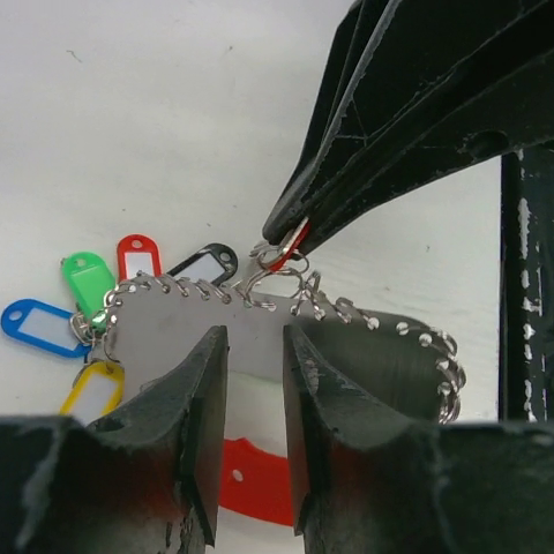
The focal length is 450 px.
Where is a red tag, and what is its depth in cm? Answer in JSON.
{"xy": [136, 251], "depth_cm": 24.7}
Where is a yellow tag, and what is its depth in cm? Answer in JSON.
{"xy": [96, 395], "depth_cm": 21.0}
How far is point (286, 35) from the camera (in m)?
0.349
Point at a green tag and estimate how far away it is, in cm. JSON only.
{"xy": [88, 276], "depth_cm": 23.3}
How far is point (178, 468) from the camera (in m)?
0.062
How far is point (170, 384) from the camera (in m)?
0.093
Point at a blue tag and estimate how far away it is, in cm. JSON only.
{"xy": [39, 323], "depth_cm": 22.5}
